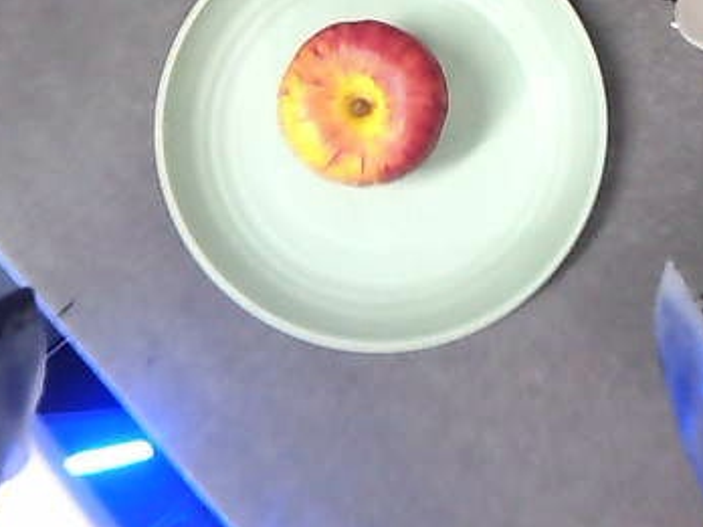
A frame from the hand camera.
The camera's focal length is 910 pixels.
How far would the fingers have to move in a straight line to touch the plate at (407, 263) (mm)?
277

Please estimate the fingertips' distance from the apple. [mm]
230

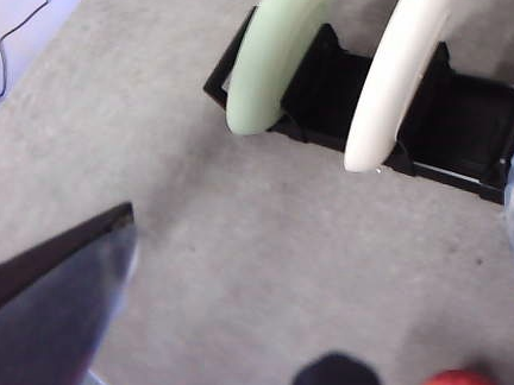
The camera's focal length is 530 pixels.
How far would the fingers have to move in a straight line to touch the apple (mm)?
297

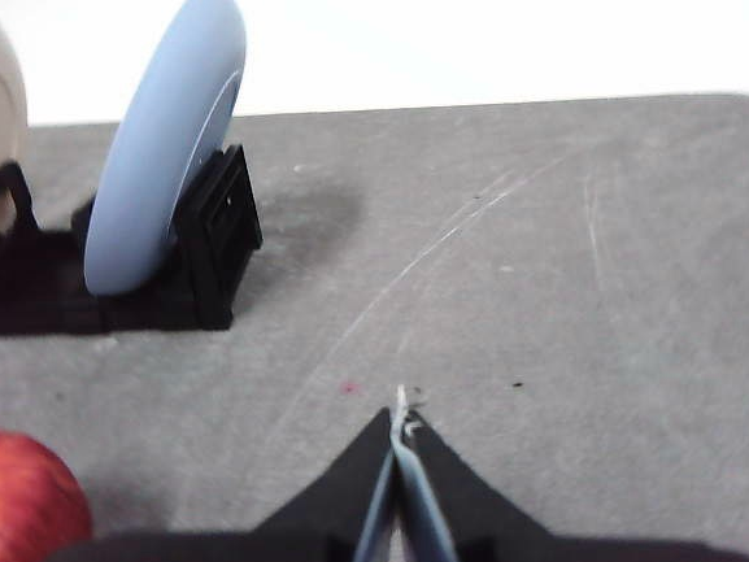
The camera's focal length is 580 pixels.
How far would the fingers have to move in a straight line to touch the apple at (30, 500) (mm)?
140

